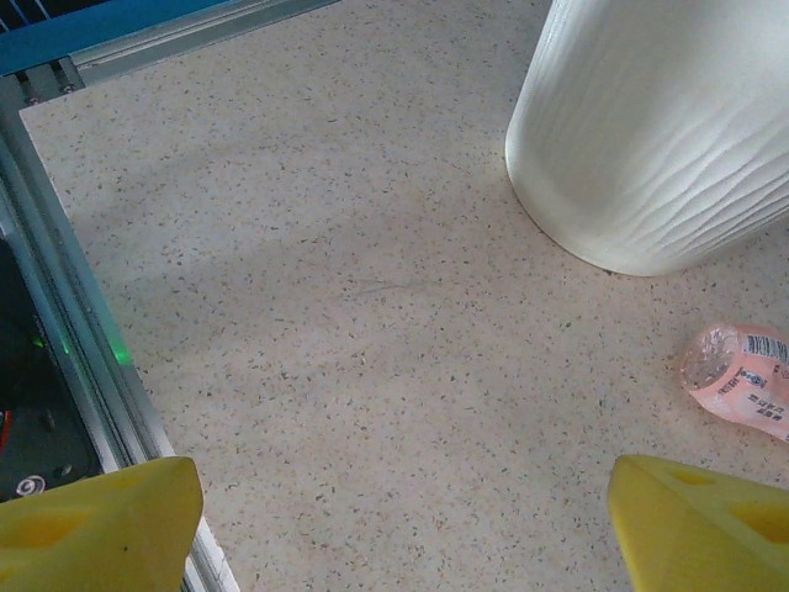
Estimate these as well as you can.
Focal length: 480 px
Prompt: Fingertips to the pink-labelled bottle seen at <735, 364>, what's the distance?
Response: 0.319 m.

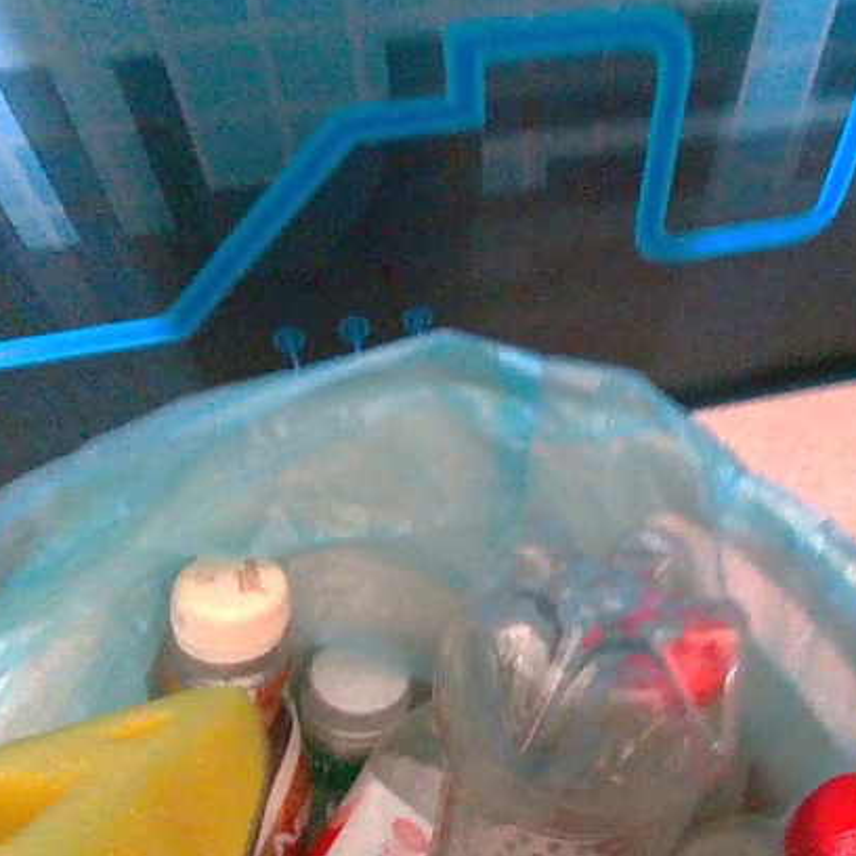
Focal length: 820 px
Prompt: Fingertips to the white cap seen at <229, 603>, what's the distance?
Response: 0.163 m.

